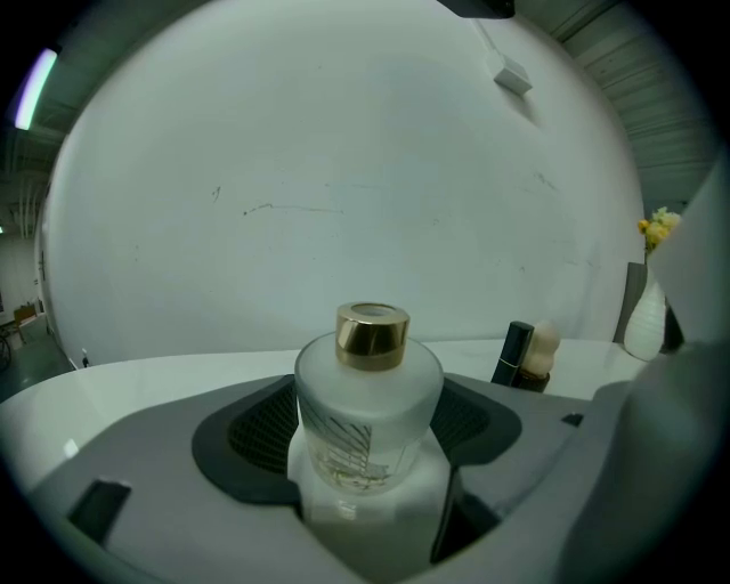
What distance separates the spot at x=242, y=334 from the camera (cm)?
About 22.0 cm
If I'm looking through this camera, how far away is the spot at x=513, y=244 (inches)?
About 9.0 in
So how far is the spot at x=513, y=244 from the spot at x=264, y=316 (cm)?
About 40.4 cm
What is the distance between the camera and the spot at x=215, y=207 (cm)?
About 18.3 cm
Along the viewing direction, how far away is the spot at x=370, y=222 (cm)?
About 20.7 cm
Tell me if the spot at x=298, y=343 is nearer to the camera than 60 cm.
Yes
